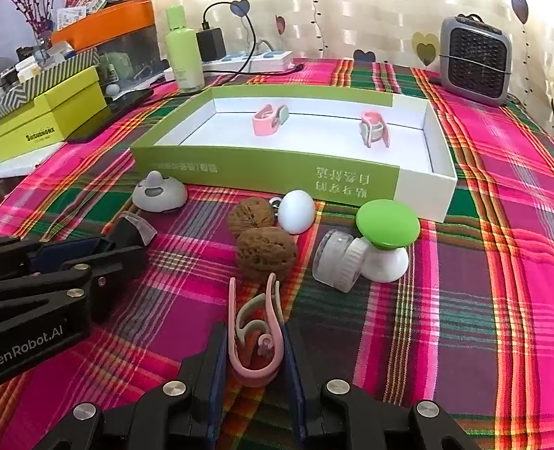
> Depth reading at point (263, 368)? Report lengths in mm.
Roughly 99 millimeters from the viewpoint.
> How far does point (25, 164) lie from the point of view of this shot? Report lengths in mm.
Looks like 380 millimeters.
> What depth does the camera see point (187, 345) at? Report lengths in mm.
Approximately 131 millimeters.
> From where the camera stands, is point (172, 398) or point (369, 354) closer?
Point (172, 398) sits closer.
